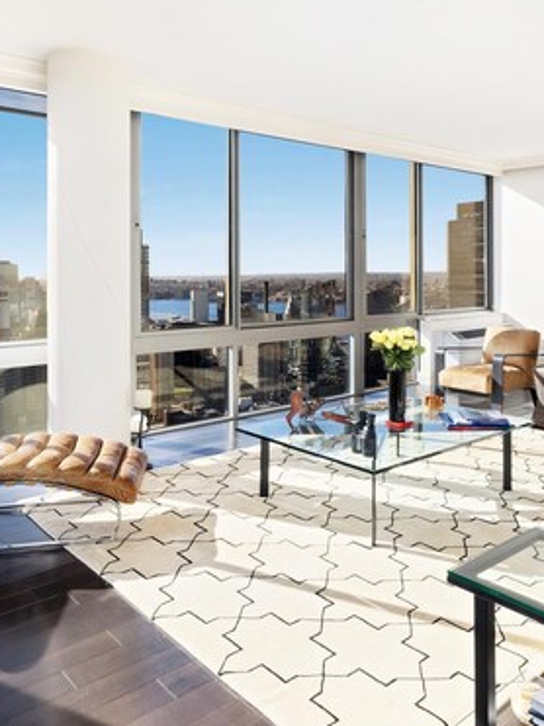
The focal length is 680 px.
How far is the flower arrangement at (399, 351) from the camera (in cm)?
407.4
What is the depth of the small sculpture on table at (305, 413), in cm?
427.0
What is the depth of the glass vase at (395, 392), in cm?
417.0
